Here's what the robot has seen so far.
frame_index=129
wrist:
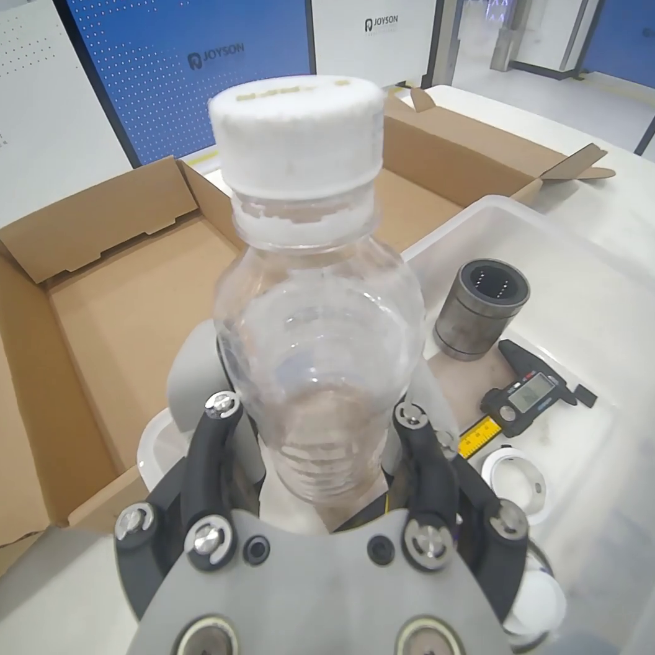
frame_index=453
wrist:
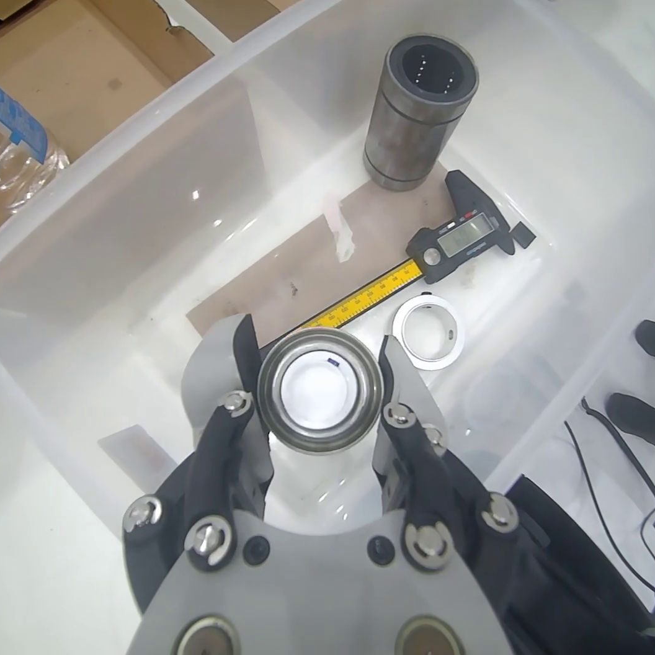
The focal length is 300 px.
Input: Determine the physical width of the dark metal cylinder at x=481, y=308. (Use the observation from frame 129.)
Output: ~0.049 m
